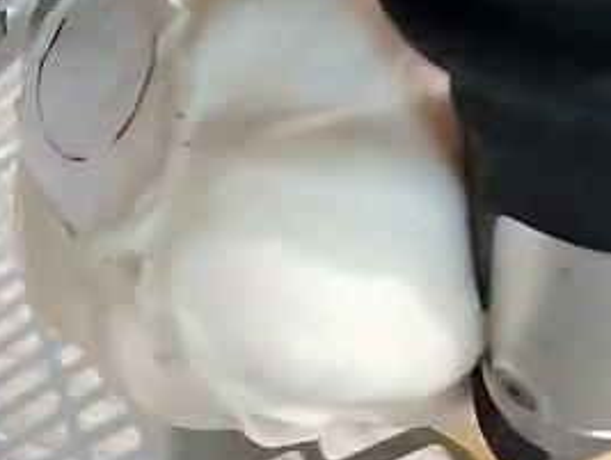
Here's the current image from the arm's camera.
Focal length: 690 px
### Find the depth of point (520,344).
I'd say 9.1 cm.

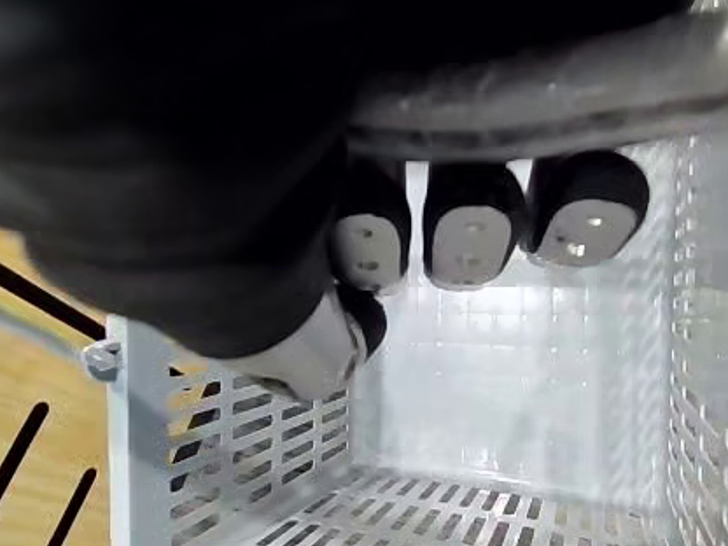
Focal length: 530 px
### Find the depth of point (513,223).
I'd say 8.7 cm.

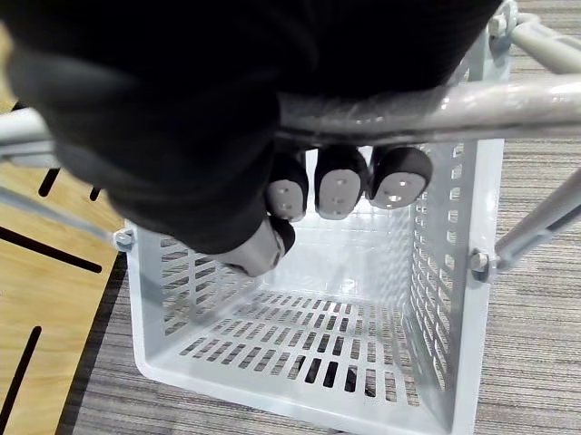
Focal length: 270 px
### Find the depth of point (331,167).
I'd say 8.2 cm.

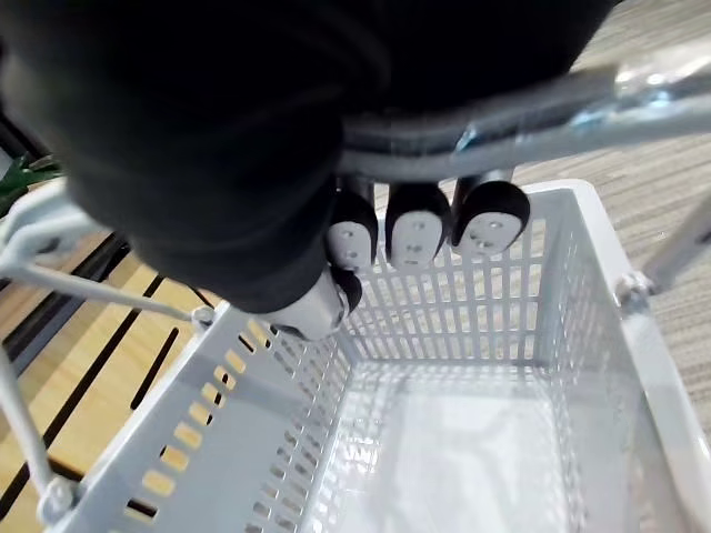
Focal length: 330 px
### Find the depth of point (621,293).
I'd say 13.3 cm.

